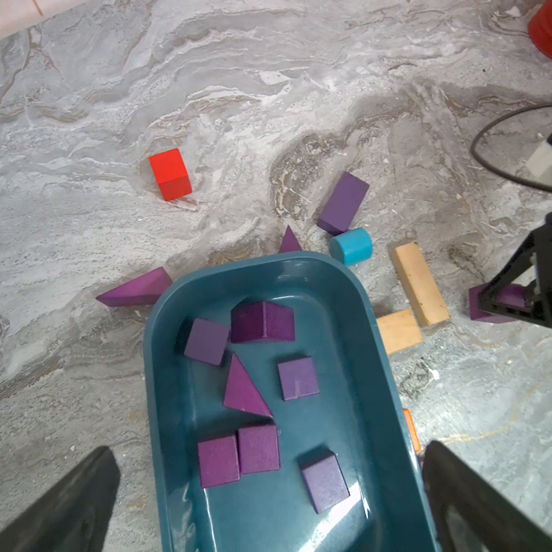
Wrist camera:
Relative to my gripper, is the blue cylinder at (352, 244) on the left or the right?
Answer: Right.
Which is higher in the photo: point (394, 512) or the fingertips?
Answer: The fingertips.
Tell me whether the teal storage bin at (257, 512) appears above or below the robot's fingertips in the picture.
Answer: Below.
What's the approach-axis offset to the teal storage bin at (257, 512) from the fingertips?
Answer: 7.7 centimeters.
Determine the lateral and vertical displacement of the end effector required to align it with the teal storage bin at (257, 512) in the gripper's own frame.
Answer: 1.0 centimeters left, 17.0 centimeters down.
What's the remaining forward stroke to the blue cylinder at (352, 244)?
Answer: 19.9 centimeters.
